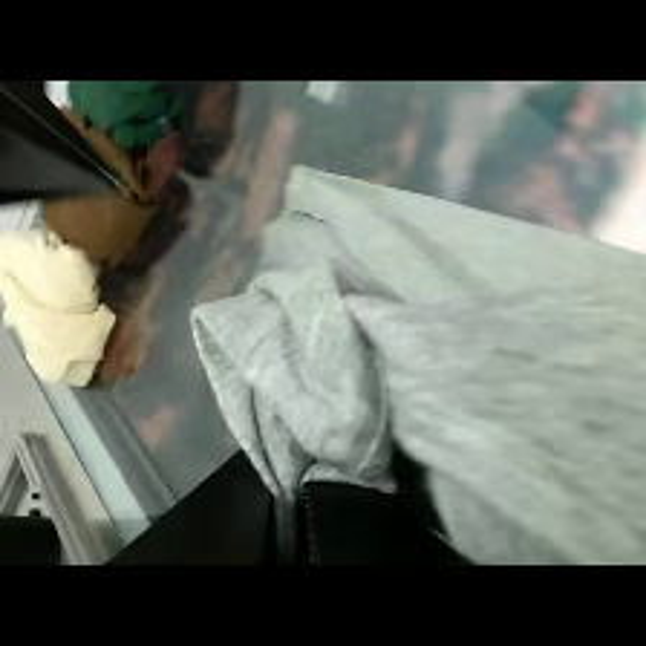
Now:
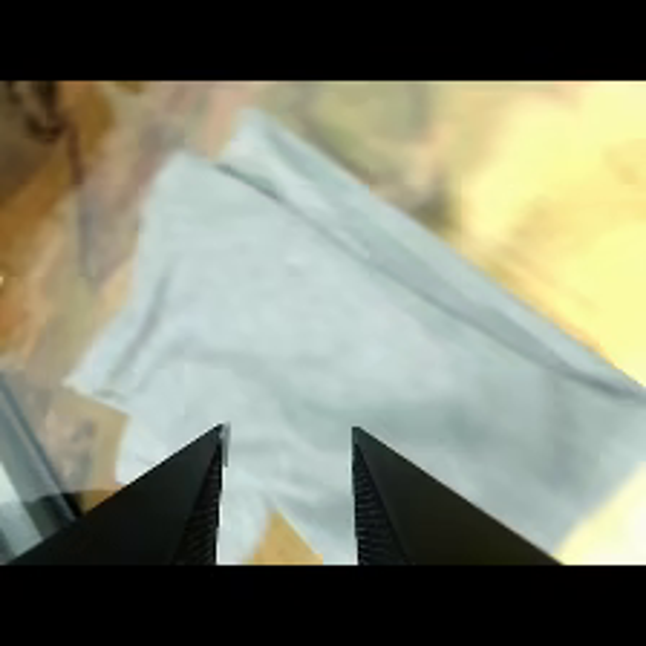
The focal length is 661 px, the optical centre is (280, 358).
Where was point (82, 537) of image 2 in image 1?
on the gripper
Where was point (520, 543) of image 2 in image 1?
on the gripper
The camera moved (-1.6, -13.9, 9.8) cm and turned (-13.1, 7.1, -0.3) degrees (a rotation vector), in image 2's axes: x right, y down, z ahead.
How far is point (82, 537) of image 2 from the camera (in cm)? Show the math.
In image 1: it moves with the camera, so can't triangulate
Estimated depth: about 14.6 cm
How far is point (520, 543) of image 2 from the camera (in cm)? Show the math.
In image 1: it moves with the camera, so can't triangulate
Estimated depth: about 14.7 cm
